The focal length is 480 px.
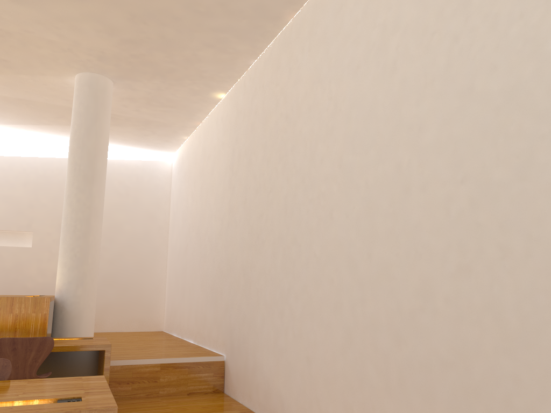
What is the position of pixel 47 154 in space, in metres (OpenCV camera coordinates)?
(-3.97, -0.91, 8.31)

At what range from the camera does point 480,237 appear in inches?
81.2

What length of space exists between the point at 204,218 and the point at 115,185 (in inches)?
113

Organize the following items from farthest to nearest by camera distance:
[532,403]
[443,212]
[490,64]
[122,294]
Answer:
1. [122,294]
2. [443,212]
3. [490,64]
4. [532,403]

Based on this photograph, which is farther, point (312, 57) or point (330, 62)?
point (312, 57)

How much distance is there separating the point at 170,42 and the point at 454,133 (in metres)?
3.39

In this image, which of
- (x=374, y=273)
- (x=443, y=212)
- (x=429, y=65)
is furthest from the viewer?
(x=374, y=273)

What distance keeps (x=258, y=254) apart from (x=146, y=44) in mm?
2418

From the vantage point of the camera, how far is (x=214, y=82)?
5622mm

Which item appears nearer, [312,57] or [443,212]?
[443,212]

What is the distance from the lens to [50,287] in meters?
7.88

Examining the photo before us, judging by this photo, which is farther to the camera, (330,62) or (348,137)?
(330,62)

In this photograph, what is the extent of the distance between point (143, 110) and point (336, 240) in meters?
4.44

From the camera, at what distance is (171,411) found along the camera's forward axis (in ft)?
13.9

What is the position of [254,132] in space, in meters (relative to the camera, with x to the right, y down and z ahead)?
(-0.21, -0.76, 4.87)

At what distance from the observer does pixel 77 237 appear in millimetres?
5172

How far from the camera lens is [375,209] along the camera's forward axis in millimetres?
2802

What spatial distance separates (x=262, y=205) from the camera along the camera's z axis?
449cm

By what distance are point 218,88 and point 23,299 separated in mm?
3137

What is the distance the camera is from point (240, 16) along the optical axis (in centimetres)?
422

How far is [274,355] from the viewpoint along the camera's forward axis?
3.97 m

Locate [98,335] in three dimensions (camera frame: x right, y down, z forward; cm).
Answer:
(-279, 203, 752)

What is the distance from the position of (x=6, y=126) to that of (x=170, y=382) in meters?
5.10
